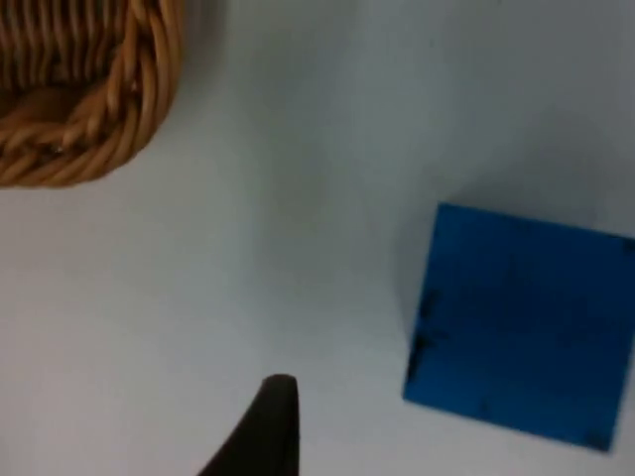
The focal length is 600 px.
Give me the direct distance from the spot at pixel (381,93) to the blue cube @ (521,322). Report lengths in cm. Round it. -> Approximately 9cm.
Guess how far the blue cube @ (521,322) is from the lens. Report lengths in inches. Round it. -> Approximately 6in.
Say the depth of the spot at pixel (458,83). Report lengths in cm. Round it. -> 19cm, roughly.
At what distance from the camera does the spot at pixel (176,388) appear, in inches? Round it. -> The camera is 9in from the spot at pixel (176,388).
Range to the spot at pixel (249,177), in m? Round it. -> Its depth is about 0.21m.
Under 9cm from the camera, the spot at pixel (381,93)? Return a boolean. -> false
